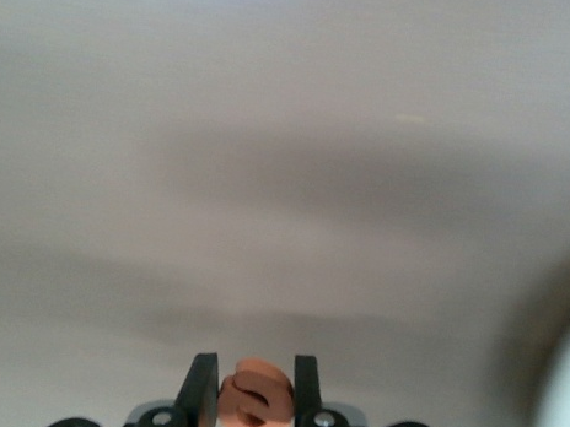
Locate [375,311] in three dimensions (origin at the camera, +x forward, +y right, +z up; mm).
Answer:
(216, 41, -44)

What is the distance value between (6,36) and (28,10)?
0.044ft

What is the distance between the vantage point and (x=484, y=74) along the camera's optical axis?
0.608 feet

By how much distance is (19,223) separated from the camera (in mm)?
202

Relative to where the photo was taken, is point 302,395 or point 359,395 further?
point 359,395

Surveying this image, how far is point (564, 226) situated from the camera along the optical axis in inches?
8.02

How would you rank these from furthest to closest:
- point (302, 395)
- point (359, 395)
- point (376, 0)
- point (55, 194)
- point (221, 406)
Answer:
point (359, 395)
point (55, 194)
point (376, 0)
point (221, 406)
point (302, 395)

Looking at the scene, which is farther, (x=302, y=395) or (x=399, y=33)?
(x=399, y=33)

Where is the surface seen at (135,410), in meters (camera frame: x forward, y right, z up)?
(0.221, -0.070, -0.092)

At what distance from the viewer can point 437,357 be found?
0.732ft

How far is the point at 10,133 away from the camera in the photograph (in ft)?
0.626

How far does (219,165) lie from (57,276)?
8.9 centimetres

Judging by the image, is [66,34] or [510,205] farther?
[510,205]

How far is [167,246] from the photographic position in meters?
0.206

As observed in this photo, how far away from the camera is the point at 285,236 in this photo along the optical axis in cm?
20.5

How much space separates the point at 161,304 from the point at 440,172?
5.30 inches

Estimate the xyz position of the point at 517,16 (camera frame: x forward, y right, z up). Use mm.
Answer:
(179, 89, 75)

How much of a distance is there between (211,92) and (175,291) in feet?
0.290

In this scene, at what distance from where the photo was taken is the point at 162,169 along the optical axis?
0.196m

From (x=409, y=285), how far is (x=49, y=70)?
17.4 cm

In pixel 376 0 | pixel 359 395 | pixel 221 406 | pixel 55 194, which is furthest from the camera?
pixel 359 395

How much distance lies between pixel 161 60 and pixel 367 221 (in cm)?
10.6

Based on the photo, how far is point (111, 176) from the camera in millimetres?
196
